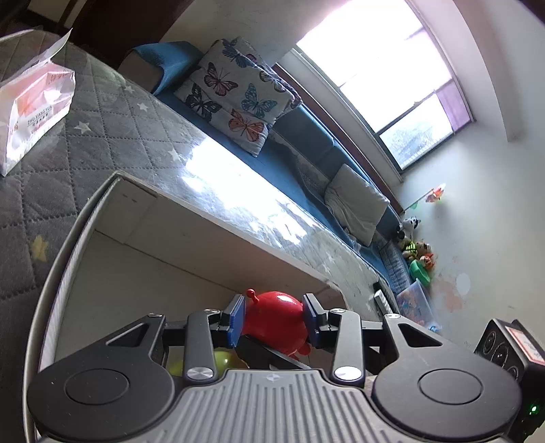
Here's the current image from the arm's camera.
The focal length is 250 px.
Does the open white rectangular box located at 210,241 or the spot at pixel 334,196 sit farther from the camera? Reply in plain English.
The spot at pixel 334,196 is further.
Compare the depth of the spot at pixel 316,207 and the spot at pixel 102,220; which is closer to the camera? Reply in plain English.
The spot at pixel 102,220, by the look of it.
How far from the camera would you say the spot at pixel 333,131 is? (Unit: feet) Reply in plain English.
I'd estimate 6.7 ft.
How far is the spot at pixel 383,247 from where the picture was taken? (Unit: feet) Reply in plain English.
I'd estimate 7.6 ft.
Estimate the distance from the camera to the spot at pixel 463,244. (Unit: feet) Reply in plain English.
It's 6.1 ft away.
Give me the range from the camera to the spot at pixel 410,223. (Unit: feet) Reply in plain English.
Roughly 7.7 ft.
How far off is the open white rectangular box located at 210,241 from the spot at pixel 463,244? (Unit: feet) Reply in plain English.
8.0 ft or so.
